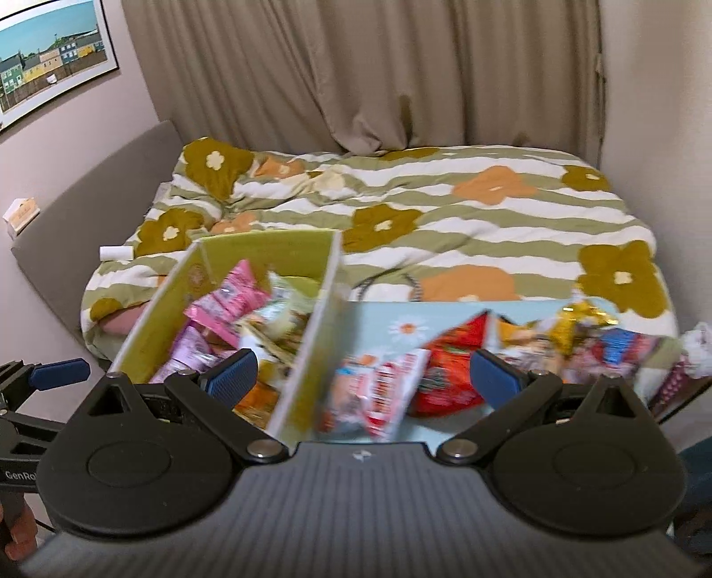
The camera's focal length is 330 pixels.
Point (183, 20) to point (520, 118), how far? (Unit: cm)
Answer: 161.5 cm
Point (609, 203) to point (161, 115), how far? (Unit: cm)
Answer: 206.2 cm
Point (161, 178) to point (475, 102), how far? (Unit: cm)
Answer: 148.3 cm
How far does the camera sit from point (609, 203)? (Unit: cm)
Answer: 82.4 cm
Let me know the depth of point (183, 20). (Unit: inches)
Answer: 40.8 in
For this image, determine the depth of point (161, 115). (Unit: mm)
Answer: 1403 mm
